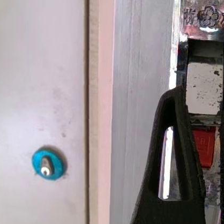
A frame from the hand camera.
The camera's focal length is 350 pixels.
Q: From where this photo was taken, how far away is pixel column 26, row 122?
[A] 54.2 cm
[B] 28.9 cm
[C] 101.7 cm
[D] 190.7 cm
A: A
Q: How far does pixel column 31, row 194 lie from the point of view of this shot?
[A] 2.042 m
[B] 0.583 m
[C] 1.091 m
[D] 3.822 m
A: B
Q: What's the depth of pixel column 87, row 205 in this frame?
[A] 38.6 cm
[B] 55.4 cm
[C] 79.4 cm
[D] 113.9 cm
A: B
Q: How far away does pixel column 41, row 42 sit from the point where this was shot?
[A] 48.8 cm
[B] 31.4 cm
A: A
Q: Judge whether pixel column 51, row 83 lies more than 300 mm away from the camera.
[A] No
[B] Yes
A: B
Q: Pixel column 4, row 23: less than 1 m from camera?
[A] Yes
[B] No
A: A
